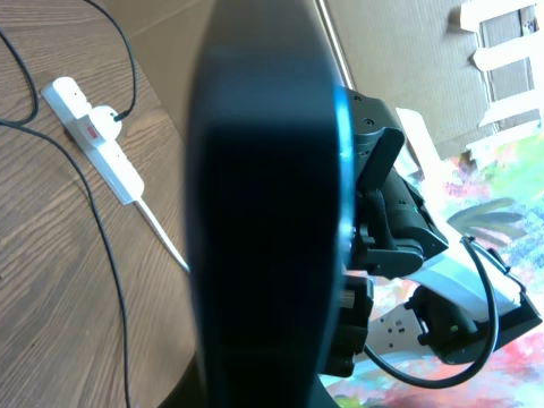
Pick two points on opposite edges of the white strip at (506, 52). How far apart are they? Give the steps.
Actual span: about 15.8 cm
Opposite edges: (474, 62), (543, 42)
Span in pixels = sqrt((543 - 474)^2 + (62 - 42)^2) = 72 px
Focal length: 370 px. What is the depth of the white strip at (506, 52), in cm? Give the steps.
Depth = focal length * actual span / span in pixels = 370 * 15.8 / 72 = 81.2 cm
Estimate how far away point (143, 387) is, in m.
0.47
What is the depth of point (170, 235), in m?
0.69
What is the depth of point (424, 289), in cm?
46.5
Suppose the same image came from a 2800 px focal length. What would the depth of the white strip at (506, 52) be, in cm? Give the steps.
Depth = focal length * actual span / span in pixels = 2800 * 15.8 / 72 = 614.4 cm
